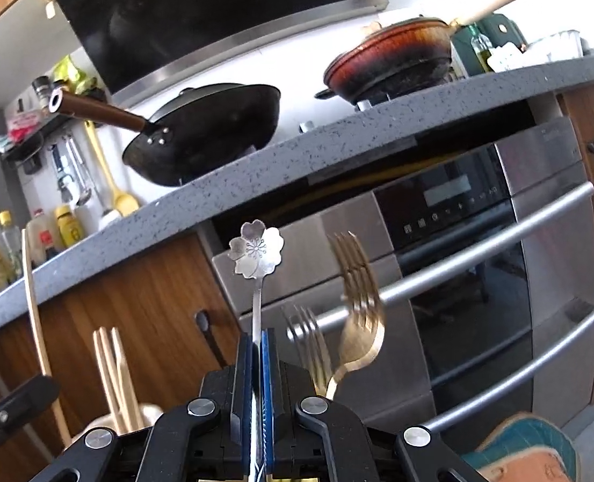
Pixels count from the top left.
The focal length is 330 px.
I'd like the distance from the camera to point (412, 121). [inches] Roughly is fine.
13 inches
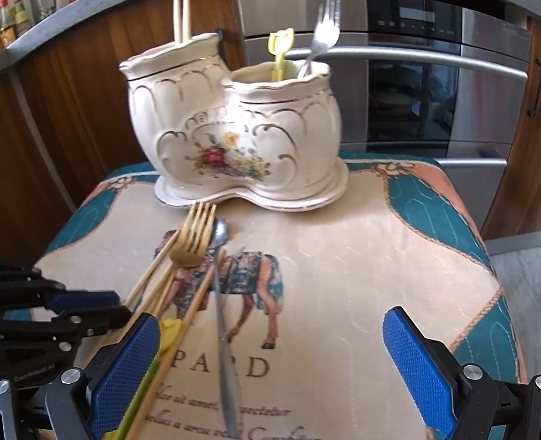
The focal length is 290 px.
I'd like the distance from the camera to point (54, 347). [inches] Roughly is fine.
5 inches
